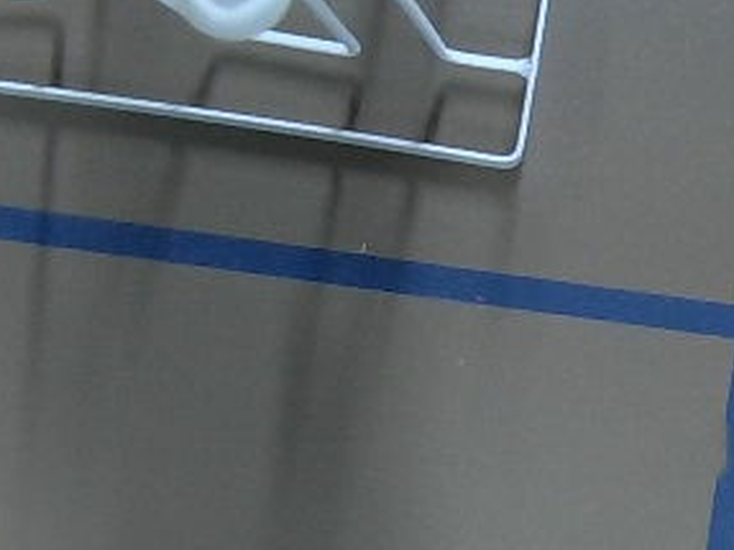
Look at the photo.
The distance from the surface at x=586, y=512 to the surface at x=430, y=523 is 4.6 cm.
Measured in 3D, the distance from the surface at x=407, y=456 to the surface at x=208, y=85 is 12.1 cm.
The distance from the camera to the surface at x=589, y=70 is 33.9 cm.
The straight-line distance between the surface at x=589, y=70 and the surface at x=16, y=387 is 18.9 cm.
